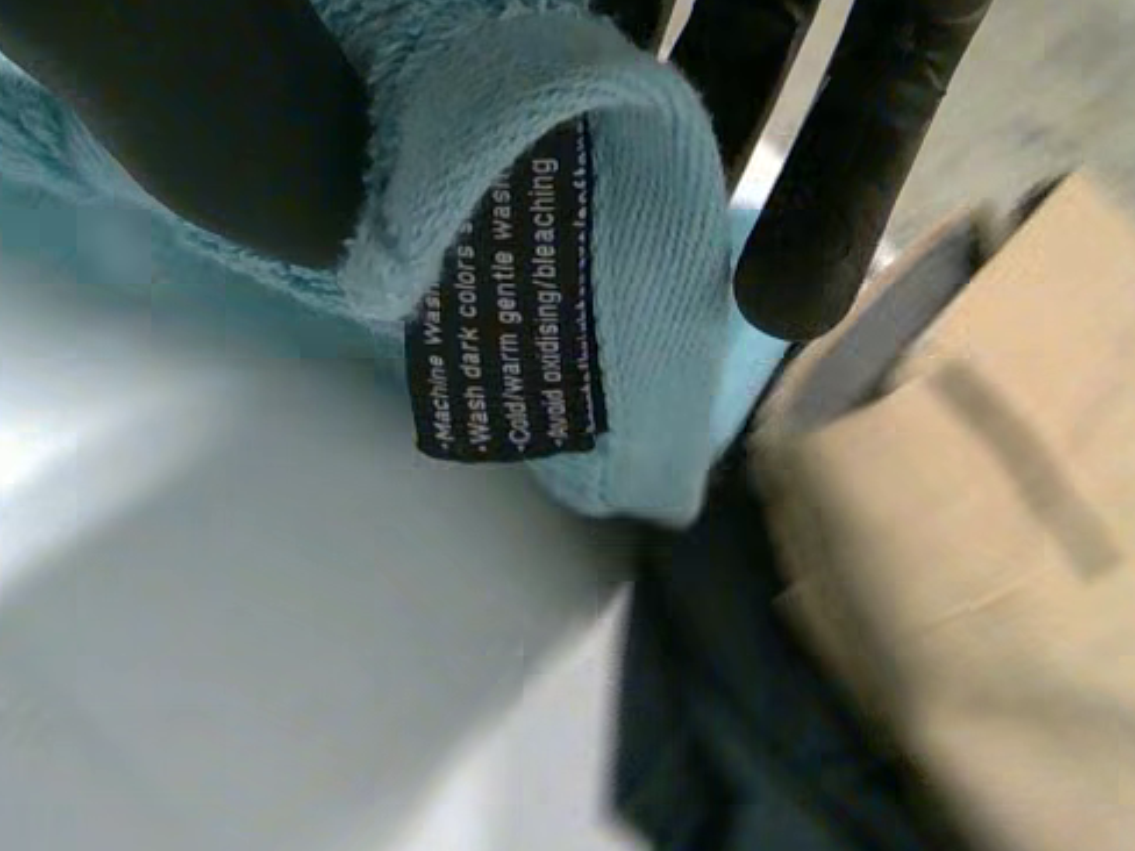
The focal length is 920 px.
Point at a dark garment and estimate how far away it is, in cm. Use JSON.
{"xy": [747, 775], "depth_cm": 17.9}
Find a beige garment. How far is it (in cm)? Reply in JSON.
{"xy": [1022, 540], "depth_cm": 17.0}
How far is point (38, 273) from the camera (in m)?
0.193
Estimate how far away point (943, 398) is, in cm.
18.1
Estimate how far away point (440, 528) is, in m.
0.206
